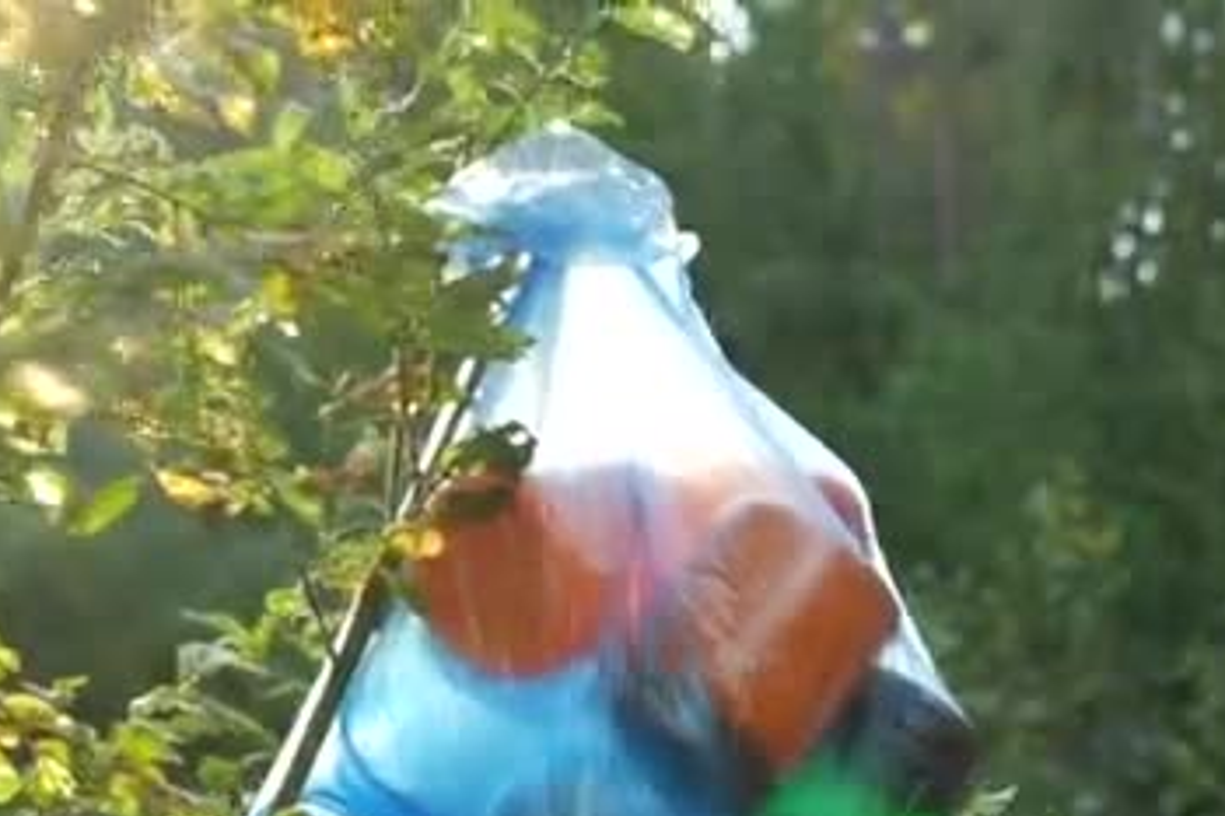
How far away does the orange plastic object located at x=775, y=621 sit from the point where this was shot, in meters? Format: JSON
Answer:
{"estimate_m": 2.34}
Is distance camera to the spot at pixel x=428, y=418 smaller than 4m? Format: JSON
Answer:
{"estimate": true}
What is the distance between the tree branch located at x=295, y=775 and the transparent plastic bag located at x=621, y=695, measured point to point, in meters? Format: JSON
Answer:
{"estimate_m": 0.18}
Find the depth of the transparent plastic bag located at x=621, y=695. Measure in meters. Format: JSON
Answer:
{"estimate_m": 2.33}
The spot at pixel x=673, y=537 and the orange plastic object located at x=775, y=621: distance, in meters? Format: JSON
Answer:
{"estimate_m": 0.06}
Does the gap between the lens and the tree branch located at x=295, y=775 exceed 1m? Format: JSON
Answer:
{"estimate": true}
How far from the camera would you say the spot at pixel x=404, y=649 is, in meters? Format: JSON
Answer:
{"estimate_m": 2.32}
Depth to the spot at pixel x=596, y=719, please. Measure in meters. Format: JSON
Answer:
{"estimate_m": 2.32}
